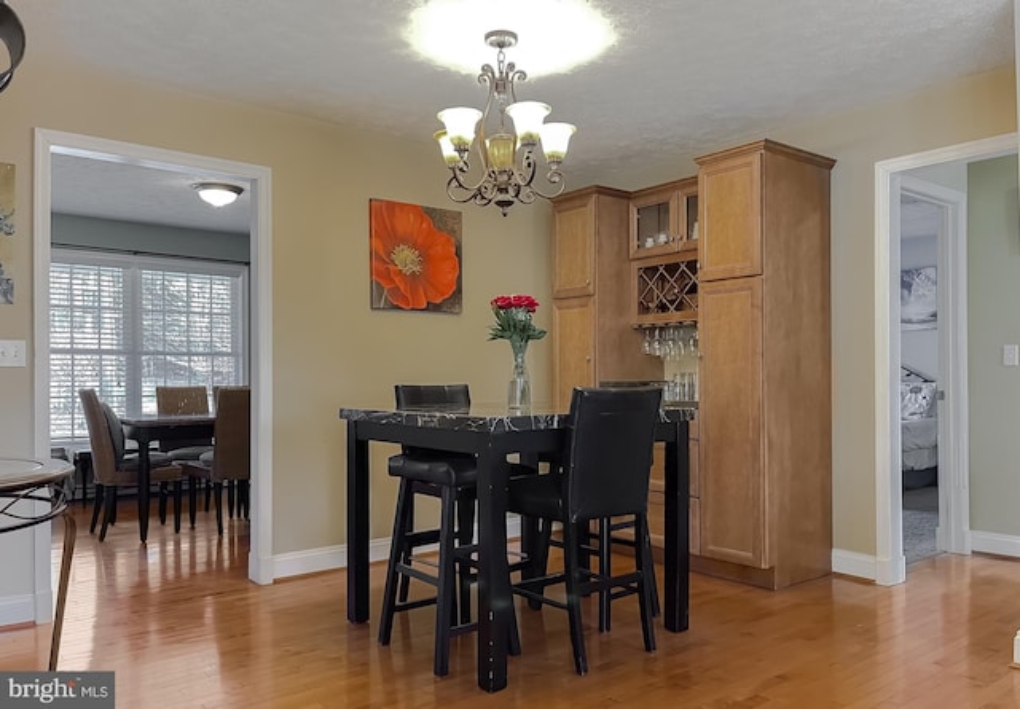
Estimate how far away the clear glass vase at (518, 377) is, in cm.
348.4
